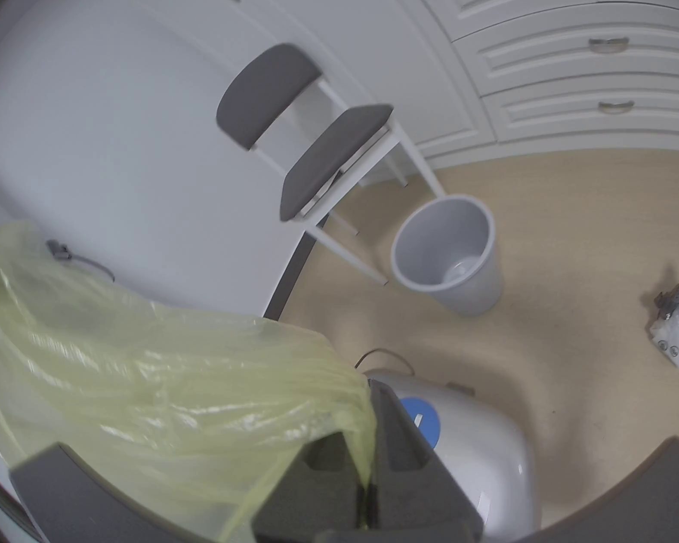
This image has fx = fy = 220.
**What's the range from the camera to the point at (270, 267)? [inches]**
roughly 48.0 in

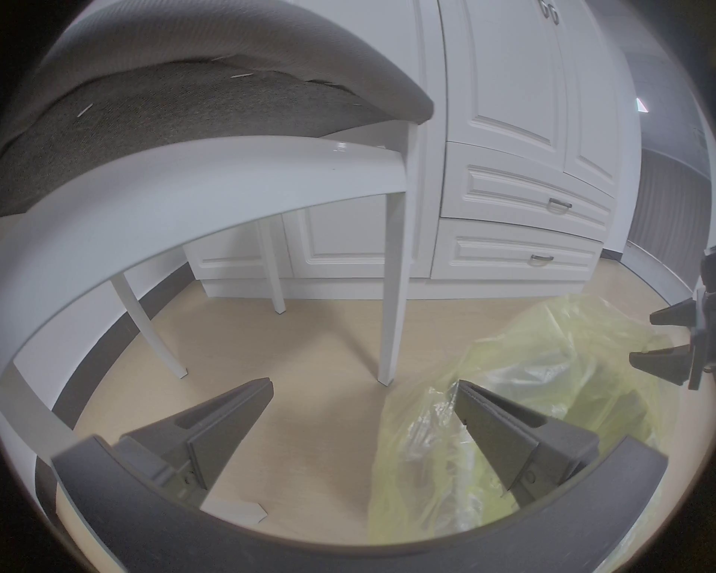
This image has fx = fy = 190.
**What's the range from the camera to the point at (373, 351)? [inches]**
roughly 17.1 in

